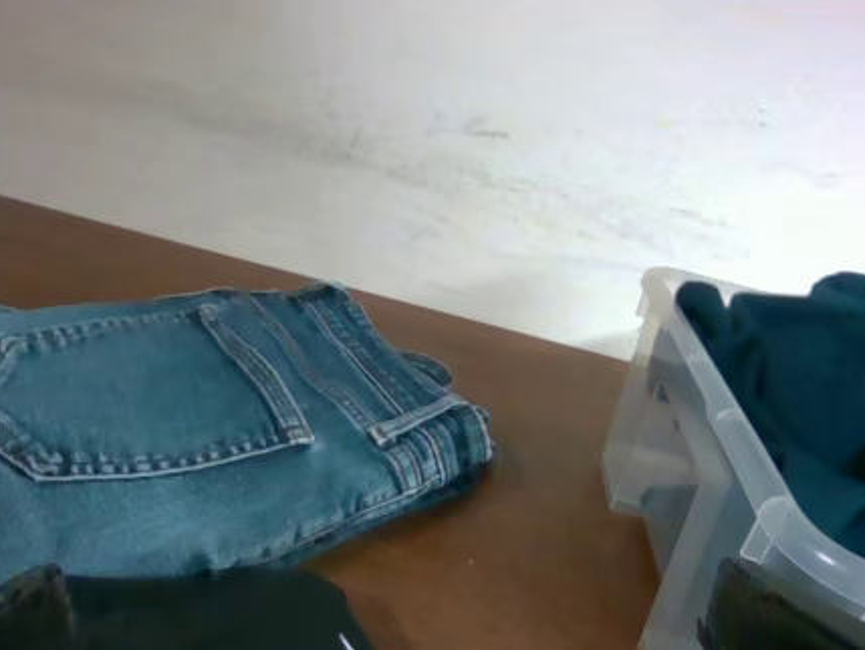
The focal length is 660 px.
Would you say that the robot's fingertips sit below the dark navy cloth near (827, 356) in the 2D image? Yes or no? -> yes
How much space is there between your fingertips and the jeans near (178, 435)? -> approx. 23.8 centimeters
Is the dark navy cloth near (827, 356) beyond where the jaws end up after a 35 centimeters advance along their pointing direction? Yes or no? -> no
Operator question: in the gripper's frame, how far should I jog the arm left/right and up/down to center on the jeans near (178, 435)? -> 10.4 centimeters left; 9.4 centimeters down
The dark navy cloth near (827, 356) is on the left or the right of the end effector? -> right
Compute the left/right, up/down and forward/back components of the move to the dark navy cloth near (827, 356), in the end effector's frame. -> 21.1 centimeters right; 6.4 centimeters down; 21.7 centimeters forward
